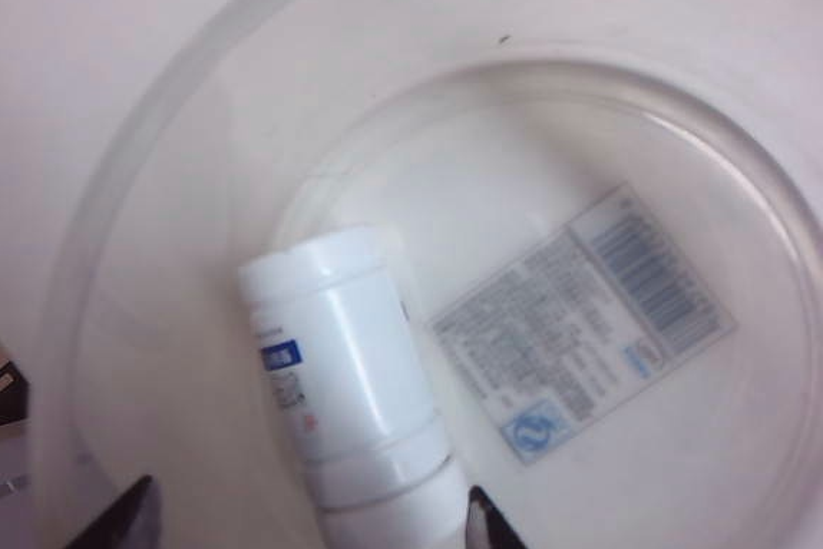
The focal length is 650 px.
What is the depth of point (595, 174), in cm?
15.4
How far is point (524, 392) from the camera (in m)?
0.157
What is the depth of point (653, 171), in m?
0.151
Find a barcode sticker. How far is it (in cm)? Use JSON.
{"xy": [585, 321], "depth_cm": 15.4}
